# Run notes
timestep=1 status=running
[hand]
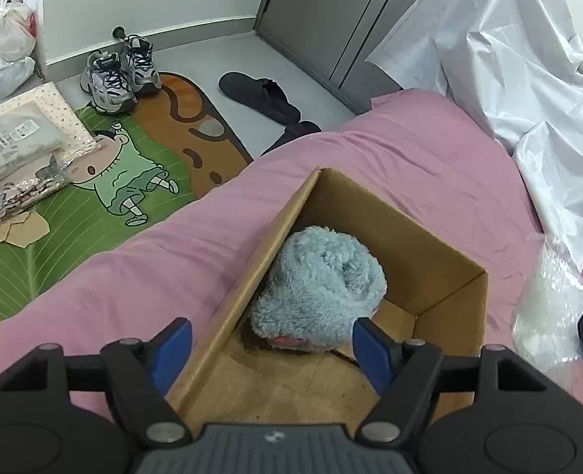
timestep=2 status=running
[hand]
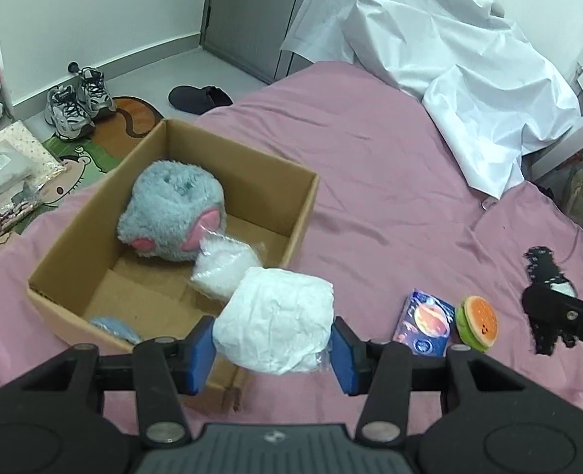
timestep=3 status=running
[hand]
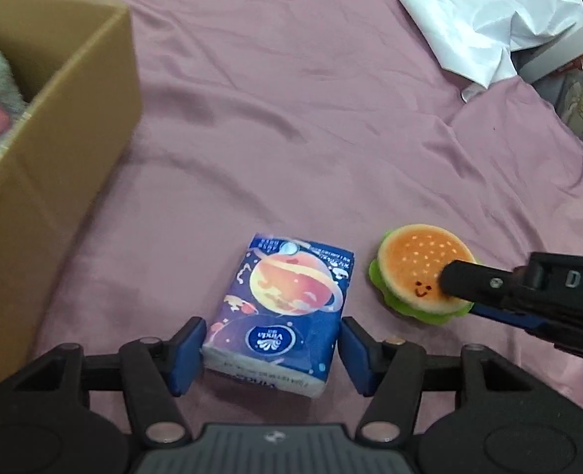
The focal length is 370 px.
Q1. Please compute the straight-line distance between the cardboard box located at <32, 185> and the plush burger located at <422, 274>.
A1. The distance from the cardboard box located at <32, 185> to the plush burger located at <422, 274> is 188 mm.

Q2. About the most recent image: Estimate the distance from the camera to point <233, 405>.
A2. In camera coordinates, point <233, 405> has a depth of 161 mm.

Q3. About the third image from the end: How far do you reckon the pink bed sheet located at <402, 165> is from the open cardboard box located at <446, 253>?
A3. A string stretched from the pink bed sheet located at <402, 165> to the open cardboard box located at <446, 253> would measure 212 mm.

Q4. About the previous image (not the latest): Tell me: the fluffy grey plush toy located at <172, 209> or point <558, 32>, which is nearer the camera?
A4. Checking the fluffy grey plush toy located at <172, 209> against point <558, 32>, the one with less depth is the fluffy grey plush toy located at <172, 209>.

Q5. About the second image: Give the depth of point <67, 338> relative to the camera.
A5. Point <67, 338> is at a depth of 232 mm.

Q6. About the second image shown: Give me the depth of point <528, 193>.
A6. Point <528, 193> is at a depth of 554 mm.

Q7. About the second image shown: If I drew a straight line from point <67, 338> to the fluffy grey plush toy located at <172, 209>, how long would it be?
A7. The Euclidean distance from point <67, 338> to the fluffy grey plush toy located at <172, 209> measures 132 mm.

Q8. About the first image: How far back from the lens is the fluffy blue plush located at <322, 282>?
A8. The scene depth at the fluffy blue plush located at <322, 282> is 230 mm.

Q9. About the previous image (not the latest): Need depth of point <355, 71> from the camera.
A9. The photo places point <355, 71> at a depth of 654 mm.

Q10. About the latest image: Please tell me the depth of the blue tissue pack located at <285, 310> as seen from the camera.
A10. The distance between the camera and the blue tissue pack located at <285, 310> comes out to 140 mm.

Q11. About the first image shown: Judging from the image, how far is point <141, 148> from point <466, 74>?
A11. Point <141, 148> and point <466, 74> sit about 787 mm from each other.

